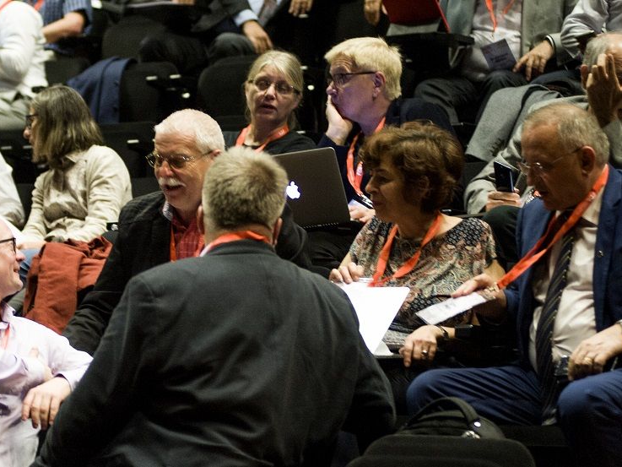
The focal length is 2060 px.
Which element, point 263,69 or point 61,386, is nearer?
point 61,386

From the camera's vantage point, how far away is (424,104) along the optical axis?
7912 millimetres

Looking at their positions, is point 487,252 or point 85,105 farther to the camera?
point 85,105

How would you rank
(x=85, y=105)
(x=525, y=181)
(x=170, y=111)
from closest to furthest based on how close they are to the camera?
(x=525, y=181), (x=85, y=105), (x=170, y=111)

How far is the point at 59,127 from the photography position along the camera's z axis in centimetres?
865

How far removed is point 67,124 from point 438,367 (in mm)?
3188

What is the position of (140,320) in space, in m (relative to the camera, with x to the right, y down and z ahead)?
(-0.34, 0.17, 4.08)

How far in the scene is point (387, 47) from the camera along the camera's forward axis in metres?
8.19

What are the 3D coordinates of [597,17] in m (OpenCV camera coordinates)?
(1.21, -0.92, 8.77)

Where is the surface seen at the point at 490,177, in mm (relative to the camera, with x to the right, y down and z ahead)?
(660, -205, 7576)

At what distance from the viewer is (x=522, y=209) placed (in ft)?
20.0

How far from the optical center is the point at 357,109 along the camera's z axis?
794cm

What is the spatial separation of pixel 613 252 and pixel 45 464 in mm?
1741

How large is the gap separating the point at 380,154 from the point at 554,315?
895mm

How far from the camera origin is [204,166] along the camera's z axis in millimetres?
6120

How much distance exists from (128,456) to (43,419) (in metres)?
0.76

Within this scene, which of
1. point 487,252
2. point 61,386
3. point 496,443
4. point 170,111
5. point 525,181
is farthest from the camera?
point 170,111

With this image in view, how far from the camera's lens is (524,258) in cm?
573

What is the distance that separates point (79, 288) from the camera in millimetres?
6887

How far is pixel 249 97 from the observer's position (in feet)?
27.0

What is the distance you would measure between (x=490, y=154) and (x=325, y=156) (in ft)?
4.65

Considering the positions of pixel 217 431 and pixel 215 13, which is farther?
pixel 215 13

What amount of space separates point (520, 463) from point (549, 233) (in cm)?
186
